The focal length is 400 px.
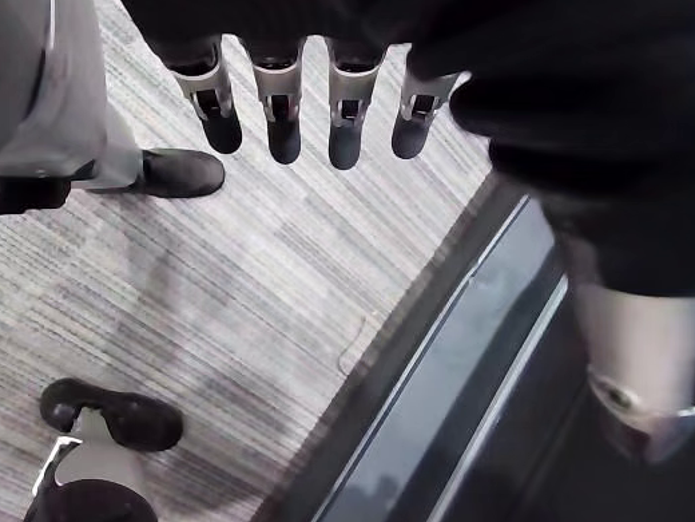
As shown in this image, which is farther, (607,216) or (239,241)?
(239,241)

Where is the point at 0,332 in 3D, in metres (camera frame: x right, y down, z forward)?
(-0.421, 0.087, 0.478)

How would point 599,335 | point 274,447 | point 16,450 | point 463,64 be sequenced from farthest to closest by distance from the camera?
point 274,447 → point 16,450 → point 599,335 → point 463,64

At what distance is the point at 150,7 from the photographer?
0.245 feet

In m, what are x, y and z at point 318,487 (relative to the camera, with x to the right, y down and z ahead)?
(-0.042, 0.319, 0.578)

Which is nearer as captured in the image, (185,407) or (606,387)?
(606,387)

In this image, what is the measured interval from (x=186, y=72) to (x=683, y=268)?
119 mm

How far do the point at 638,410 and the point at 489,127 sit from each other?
7.9cm

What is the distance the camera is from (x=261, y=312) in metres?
0.612

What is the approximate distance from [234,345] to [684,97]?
1.974ft

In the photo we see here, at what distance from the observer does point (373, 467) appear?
578 millimetres

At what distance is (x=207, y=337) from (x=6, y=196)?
375 millimetres

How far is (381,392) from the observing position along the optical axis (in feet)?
1.987

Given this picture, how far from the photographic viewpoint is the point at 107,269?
1.709ft

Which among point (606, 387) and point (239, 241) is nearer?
point (606, 387)

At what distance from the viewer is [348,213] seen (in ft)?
2.172

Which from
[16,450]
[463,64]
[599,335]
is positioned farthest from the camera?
[16,450]

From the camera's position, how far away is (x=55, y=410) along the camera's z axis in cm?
47.8

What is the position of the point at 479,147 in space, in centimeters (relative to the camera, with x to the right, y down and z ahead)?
(23.9, -20.7, 76.1)

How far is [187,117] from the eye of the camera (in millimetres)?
553

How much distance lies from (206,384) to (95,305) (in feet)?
0.606

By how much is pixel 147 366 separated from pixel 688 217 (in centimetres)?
60.2

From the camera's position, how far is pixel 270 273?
0.615 m
